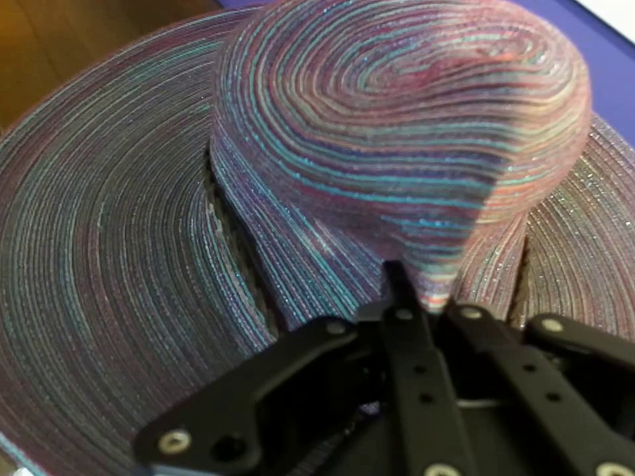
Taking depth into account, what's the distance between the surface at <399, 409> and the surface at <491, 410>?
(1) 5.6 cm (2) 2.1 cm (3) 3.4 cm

(2) 2.1 cm

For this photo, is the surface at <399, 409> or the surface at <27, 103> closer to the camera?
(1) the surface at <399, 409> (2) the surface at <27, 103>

(1) the surface at <399, 409>

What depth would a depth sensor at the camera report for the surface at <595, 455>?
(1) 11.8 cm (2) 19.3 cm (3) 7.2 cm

(3) 7.2 cm

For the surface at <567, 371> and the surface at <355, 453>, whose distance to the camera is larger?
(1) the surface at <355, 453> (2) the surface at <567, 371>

(2) the surface at <567, 371>

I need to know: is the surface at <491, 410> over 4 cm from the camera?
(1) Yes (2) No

(1) Yes

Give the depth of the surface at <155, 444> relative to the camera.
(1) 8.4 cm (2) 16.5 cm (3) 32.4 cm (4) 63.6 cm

(1) 8.4 cm

